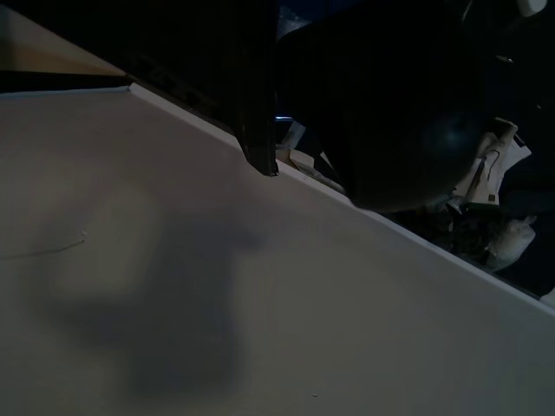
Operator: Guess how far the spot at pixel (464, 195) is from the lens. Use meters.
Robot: 0.705 meters
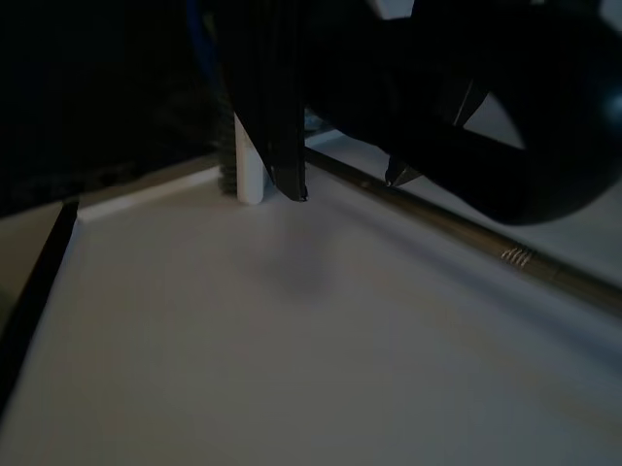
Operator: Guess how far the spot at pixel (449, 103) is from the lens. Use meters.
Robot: 0.079 meters
